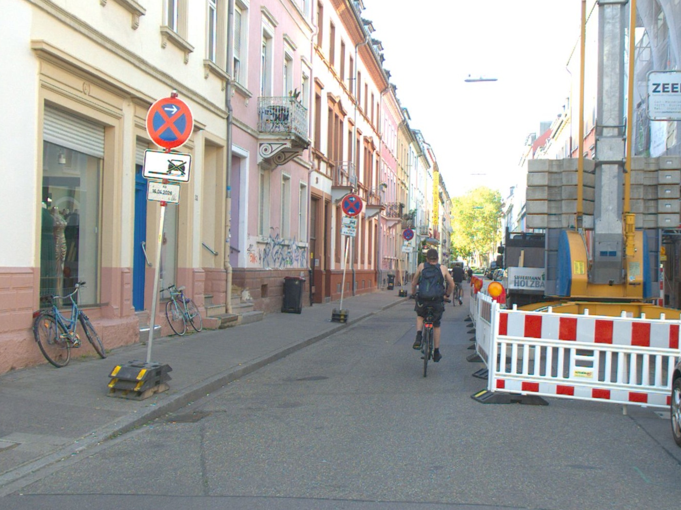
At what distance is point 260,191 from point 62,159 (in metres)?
9.93

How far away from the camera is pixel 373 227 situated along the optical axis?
46605 mm

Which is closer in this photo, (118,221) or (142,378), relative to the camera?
(142,378)

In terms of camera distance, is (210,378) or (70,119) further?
(70,119)

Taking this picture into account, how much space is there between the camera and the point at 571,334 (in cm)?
930

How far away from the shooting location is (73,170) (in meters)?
13.7

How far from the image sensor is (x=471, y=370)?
492 inches

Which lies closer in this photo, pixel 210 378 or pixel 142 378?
pixel 142 378

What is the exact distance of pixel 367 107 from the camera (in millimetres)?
43561

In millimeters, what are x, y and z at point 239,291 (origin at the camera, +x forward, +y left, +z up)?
(20971, 2527, -891)

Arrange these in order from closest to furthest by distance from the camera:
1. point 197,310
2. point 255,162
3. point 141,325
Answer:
point 141,325 < point 197,310 < point 255,162

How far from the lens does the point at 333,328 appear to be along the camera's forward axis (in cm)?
2021

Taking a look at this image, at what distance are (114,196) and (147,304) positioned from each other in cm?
256

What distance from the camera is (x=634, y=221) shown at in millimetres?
17337

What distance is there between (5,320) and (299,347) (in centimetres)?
692

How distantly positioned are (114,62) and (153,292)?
406 centimetres

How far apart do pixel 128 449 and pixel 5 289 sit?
3.84 m

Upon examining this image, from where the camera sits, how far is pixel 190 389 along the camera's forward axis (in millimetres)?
10335

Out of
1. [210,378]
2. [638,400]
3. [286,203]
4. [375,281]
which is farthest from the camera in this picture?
[375,281]

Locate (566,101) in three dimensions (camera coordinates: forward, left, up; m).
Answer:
(59.31, -16.32, 10.60)

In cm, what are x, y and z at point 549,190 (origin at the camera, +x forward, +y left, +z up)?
(1781, -453, 133)

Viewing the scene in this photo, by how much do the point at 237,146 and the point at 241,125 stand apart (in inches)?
20.6

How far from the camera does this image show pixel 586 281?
1606 centimetres
